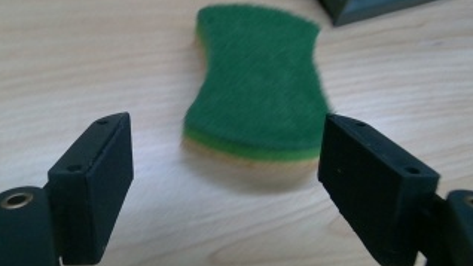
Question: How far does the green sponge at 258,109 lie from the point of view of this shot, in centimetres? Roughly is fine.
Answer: 16 cm

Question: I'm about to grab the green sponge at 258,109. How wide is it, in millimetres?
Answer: 58 mm

